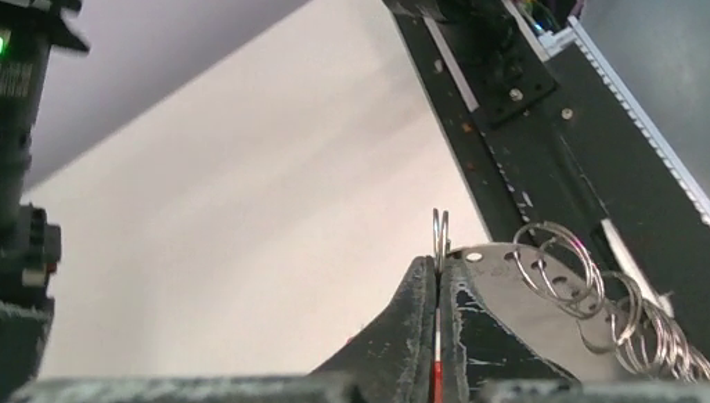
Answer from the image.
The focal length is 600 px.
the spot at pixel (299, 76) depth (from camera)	729 mm
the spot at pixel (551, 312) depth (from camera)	424 mm
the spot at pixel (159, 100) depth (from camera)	946 mm
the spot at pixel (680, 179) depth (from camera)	419 mm
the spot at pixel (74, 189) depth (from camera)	881 mm
